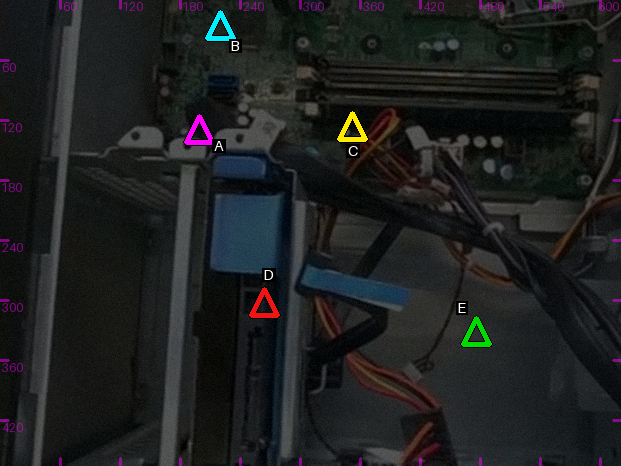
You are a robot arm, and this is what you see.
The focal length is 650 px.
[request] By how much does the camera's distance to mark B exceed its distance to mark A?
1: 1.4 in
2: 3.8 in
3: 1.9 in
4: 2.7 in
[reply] 3
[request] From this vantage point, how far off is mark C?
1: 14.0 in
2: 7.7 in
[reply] 1
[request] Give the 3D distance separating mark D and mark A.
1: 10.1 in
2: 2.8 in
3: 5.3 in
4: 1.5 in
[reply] 3
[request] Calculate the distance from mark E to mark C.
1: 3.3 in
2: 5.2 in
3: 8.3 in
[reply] 2
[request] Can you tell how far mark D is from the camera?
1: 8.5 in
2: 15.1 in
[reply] 1
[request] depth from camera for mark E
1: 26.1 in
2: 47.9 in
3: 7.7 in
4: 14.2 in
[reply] 4
